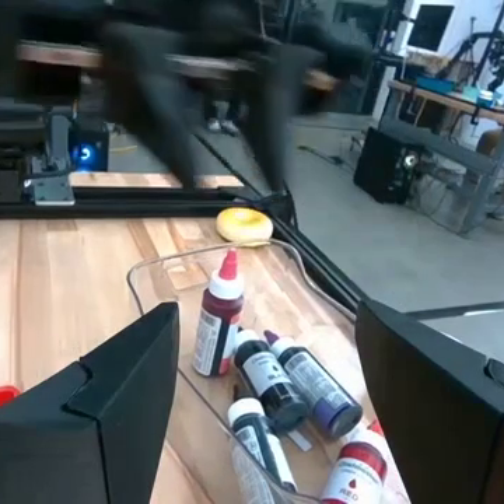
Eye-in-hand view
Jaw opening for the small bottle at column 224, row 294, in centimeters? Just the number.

3.3

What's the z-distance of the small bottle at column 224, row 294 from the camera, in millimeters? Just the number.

375

